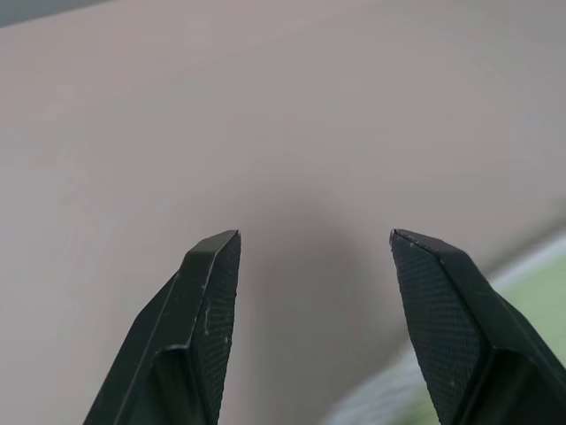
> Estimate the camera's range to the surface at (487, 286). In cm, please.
6.8
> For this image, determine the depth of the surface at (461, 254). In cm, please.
7.6
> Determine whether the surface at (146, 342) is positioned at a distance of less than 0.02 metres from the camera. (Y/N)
N.
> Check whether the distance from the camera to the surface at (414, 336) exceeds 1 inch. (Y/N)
Y.
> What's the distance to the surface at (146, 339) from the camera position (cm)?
6.2
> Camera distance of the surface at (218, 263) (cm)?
7.8
